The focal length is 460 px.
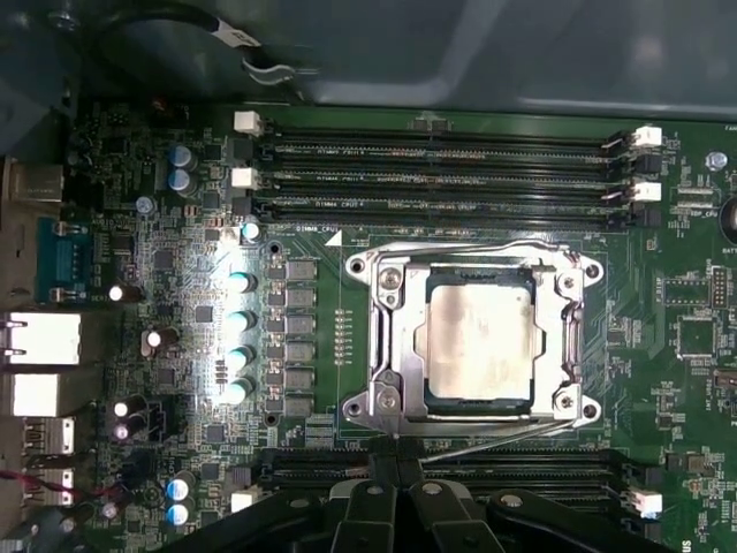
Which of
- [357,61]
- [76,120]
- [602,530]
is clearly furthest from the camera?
[76,120]

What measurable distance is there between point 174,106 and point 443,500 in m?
0.169

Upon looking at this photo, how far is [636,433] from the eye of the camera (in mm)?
185

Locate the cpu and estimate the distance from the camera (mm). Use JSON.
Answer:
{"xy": [478, 342], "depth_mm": 175}

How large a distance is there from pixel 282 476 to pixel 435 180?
0.425ft

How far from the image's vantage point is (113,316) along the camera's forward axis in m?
0.170

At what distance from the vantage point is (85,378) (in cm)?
16.4

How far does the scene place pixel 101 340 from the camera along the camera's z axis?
0.539 ft

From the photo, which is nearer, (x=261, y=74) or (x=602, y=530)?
(x=602, y=530)

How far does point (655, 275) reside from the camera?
0.186 m

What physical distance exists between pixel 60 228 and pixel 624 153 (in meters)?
0.219

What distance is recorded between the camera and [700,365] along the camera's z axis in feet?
0.613

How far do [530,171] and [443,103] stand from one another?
0.044 m

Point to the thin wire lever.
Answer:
(494, 444)

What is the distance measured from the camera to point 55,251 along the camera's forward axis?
0.171 metres

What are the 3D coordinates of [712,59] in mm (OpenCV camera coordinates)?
(110, -71, 144)

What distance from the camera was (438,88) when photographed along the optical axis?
171 millimetres

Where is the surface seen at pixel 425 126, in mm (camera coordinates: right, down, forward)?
(23, -62, 182)

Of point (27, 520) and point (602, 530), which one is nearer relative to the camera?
point (602, 530)
